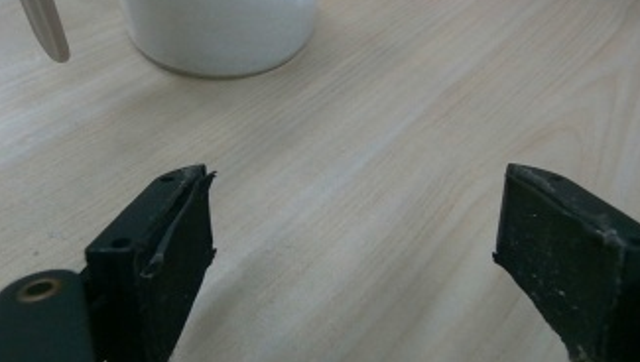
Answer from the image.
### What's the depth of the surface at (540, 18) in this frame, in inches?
approx. 8.3 in

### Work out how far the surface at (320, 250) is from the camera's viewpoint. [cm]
approx. 12.7 cm

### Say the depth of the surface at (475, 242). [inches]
approx. 5.2 in

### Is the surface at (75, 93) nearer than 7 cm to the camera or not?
no

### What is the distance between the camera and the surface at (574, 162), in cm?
approx. 15.6 cm

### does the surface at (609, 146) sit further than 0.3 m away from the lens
no

